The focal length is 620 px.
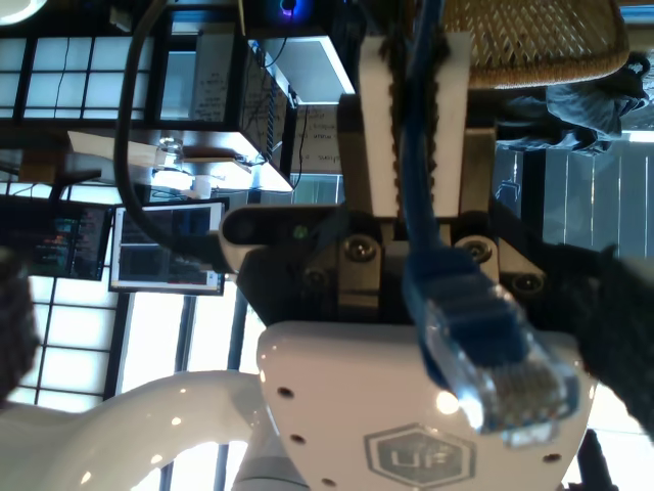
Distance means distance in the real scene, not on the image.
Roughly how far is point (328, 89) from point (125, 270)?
3.208ft

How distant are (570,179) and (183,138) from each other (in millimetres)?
1792

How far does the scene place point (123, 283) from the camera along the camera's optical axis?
223.7cm

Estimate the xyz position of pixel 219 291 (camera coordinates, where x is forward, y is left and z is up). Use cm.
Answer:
(211.2, 35.8, -14.1)

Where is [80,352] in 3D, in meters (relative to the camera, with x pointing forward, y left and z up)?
(2.451, 0.955, -0.402)

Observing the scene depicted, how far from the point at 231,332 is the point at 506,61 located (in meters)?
1.638

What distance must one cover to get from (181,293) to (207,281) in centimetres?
11.2

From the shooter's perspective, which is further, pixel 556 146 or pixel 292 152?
pixel 292 152

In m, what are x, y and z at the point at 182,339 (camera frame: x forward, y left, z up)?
(2.499, 0.569, -0.359)

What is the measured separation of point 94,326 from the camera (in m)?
2.445

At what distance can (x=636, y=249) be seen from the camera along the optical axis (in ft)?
9.009

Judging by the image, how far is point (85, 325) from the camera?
245.1 cm

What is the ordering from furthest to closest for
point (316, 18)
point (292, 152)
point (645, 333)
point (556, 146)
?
point (292, 152) → point (556, 146) → point (316, 18) → point (645, 333)

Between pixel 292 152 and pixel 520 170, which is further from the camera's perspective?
pixel 520 170

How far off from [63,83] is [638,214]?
2.454 meters

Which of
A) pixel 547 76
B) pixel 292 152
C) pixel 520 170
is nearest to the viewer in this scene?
pixel 547 76

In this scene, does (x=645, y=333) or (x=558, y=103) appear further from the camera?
(x=558, y=103)

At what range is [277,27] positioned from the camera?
5.336ft

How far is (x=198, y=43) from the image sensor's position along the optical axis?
257.1cm

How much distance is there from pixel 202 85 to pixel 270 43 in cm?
96.4

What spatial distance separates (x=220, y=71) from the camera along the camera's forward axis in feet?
8.306

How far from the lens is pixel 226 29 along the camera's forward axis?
2.526 m

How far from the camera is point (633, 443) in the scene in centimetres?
280.7
